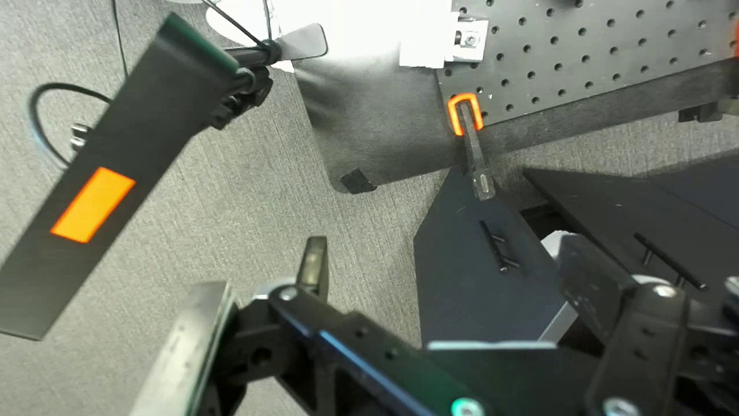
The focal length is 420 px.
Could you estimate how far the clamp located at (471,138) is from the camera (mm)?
Looking through the camera, the clamp located at (471,138) is about 451mm away.
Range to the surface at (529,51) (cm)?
The camera is separated from the surface at (529,51) by 44.0cm.
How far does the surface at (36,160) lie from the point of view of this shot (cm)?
The distance from the camera to the surface at (36,160) is 137.9cm.
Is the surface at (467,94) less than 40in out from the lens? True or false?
True
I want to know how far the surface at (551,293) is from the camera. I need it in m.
The range from the camera to the surface at (551,293) is 0.502m.
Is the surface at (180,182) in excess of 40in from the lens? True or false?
True
